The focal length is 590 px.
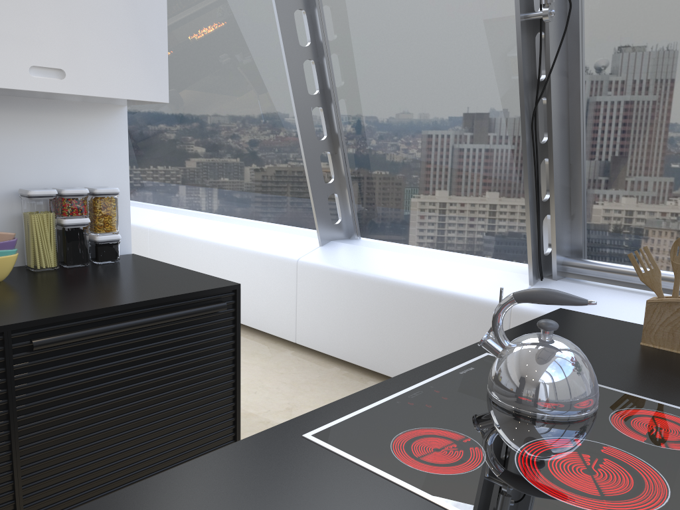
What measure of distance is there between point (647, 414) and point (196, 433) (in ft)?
5.00

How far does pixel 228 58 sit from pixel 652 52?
2.95 metres

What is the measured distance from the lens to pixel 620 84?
8.69ft

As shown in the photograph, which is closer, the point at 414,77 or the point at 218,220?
the point at 414,77

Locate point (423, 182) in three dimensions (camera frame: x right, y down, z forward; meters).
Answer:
(0.51, -0.45, 3.62)

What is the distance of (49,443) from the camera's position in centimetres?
175

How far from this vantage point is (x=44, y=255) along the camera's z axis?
2.28 metres

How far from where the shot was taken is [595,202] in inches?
116

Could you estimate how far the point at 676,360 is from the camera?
4.85ft

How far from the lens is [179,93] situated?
5029mm

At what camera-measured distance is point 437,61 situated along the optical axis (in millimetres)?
3231

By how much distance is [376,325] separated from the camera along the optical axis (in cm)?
348

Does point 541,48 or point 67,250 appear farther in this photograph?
point 541,48

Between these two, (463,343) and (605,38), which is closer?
(605,38)

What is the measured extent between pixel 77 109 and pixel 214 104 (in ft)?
7.81

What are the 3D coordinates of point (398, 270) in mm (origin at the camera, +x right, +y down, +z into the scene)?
(345, 92, 3462)

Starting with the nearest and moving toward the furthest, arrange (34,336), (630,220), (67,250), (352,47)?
1. (34,336)
2. (67,250)
3. (630,220)
4. (352,47)

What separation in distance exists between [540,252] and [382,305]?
946 millimetres

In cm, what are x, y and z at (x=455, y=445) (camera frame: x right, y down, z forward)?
(20, 33, 101)

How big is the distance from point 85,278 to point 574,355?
1.74 m

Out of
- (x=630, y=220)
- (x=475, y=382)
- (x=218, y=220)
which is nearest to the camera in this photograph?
(x=475, y=382)

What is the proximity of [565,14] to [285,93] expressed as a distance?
204cm

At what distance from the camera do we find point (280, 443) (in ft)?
3.29
